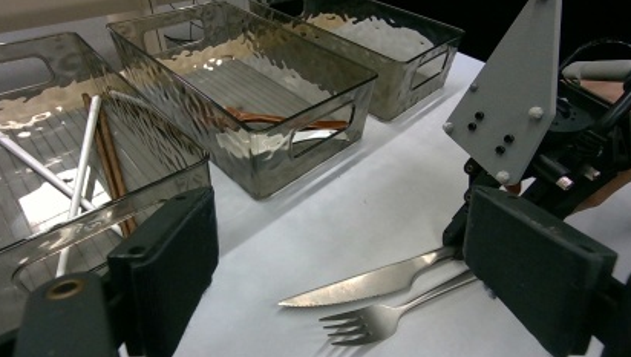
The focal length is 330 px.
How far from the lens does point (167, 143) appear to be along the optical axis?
0.896 ft

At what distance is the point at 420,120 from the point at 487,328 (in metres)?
0.252

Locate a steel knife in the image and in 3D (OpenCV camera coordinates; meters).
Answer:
(366, 282), at (0.038, 0.078, 0.247)

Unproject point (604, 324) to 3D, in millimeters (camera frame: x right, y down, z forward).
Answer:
(54, 27, 62)

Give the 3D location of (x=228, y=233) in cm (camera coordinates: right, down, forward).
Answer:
(-7.0, 4.5, 26.8)

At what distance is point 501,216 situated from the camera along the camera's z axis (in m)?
0.081

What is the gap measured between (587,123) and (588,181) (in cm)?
3.7

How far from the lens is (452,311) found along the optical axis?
23.6 centimetres

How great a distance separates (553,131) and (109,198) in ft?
1.037

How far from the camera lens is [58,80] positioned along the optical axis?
351mm

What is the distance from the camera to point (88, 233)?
0.183 metres

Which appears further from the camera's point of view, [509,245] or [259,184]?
[259,184]

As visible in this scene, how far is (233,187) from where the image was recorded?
11.98 inches

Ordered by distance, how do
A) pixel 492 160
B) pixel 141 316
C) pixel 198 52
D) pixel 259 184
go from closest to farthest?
pixel 141 316 → pixel 492 160 → pixel 259 184 → pixel 198 52

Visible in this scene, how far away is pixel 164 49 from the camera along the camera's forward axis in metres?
0.416

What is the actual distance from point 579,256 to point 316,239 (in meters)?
0.217

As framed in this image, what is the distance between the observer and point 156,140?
289 millimetres

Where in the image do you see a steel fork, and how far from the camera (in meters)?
(382, 317), 0.229 meters

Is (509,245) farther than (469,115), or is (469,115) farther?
(469,115)
